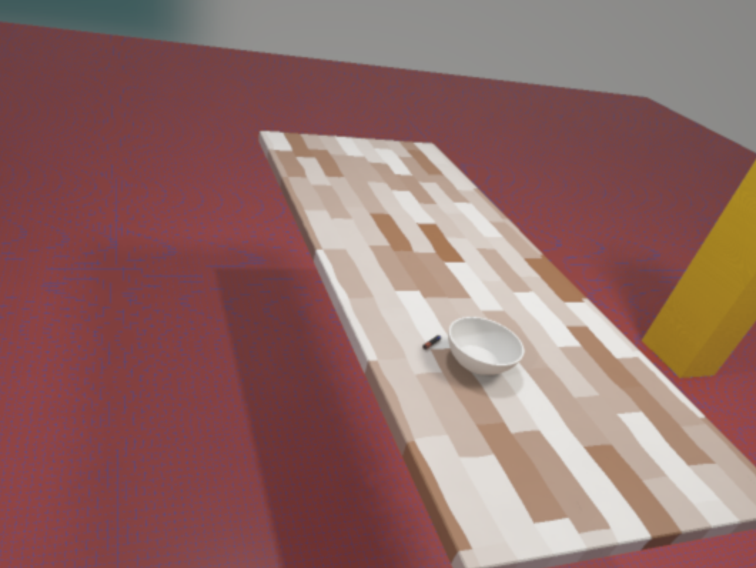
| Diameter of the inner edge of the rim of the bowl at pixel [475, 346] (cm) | 11.7 cm |
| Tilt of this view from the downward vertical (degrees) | 59 deg |
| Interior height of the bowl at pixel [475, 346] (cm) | 4.1 cm |
